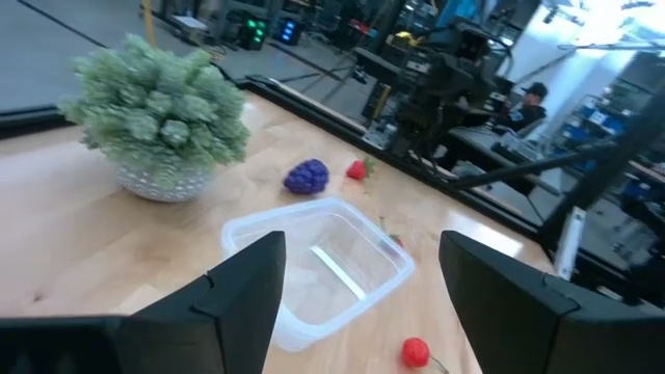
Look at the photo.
In the image from the wrist camera, what shift lines the gripper up on the red berry at <414, 348>, in inches?
Right: 2 inches, then down: 7 inches.

Would the hand remain short of the red berry at <414, 348> following a 7 inches forward move along its axis? Yes or no?
No.

